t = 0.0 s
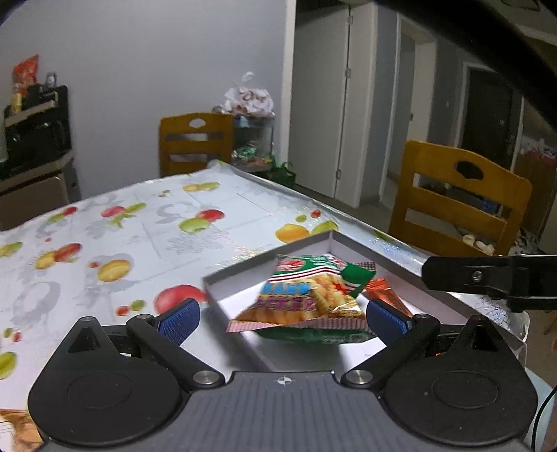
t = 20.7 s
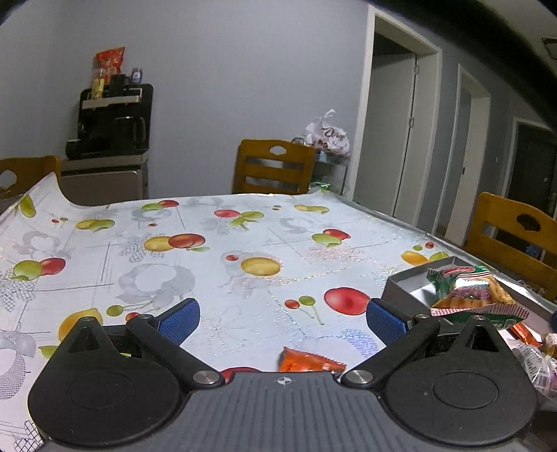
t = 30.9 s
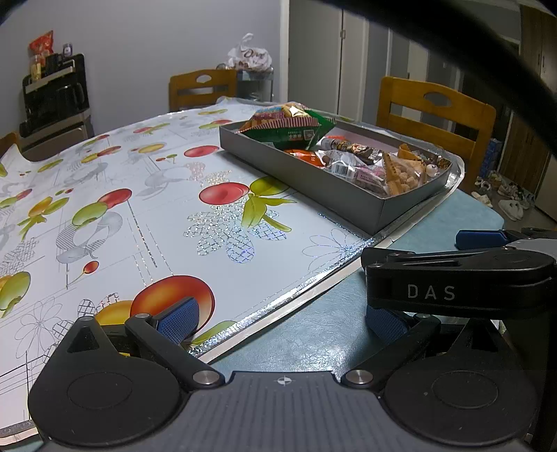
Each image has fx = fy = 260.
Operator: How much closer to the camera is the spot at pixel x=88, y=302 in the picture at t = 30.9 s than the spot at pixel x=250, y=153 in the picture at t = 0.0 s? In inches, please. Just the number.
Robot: 50.3
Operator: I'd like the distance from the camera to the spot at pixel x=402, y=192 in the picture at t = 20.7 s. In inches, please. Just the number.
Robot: 94.6
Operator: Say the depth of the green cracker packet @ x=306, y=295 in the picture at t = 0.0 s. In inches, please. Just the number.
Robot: 7.6
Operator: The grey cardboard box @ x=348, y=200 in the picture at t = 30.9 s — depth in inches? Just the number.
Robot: 9.0
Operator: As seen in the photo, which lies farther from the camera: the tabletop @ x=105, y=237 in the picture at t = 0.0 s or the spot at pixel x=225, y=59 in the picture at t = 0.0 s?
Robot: spot at pixel x=225, y=59 in the picture at t = 0.0 s
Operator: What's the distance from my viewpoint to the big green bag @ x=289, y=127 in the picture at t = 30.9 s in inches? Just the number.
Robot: 12.6
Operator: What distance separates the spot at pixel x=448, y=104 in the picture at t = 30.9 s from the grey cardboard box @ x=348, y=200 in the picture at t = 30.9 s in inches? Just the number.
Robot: 31.2
